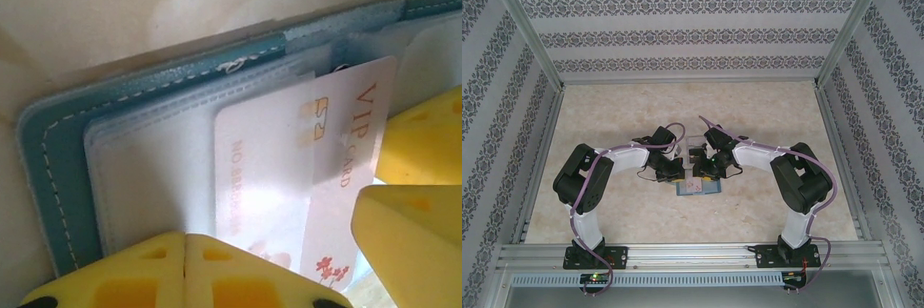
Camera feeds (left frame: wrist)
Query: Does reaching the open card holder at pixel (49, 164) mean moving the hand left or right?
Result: For the open card holder at pixel (49, 164), it's left.
